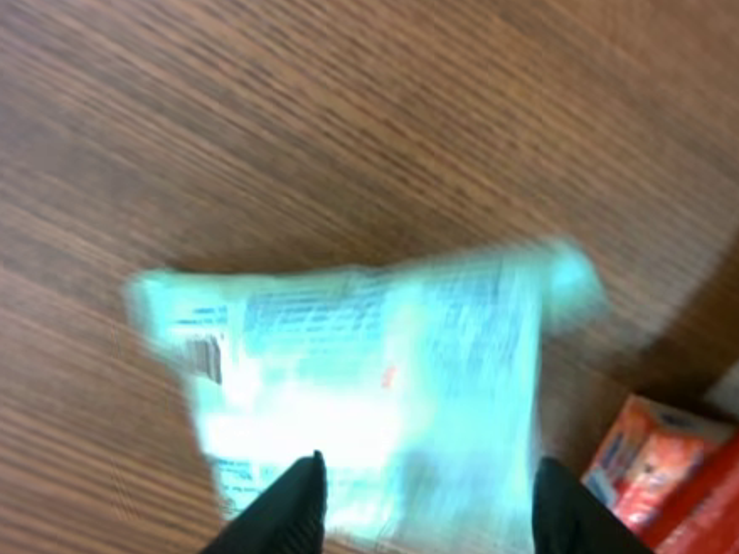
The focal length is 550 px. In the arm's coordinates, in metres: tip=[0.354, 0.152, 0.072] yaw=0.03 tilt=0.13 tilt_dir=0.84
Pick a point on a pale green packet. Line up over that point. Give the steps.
Pale green packet: at (361, 362)
Going straight down, the gripper lands at: (409, 329)
Error right in the image: about -0.014 m
Error up in the image: about -0.011 m
Image right, in the arm's axes = (cos(yaw), sin(yaw)) = (cos(0.03), sin(0.03)) = (1.000, 0.030)
Image up, in the arm's axes = (-sin(yaw), cos(yaw)) = (-0.030, 1.000)
Move = error right * image right + error up * image up = -0.014 * (1.000, 0.030) + (-0.011) * (-0.030, 1.000) = (-0.014, -0.011) m
New position = tip + move = (0.354, 0.152) + (-0.014, -0.011) = (0.340, 0.141) m
Distance to move = sqrt((-0.014)^2 + (-0.011)^2) = 0.018 m
Lined up before the move (within 0.02 m)? 0.018 < 0.02, so yes
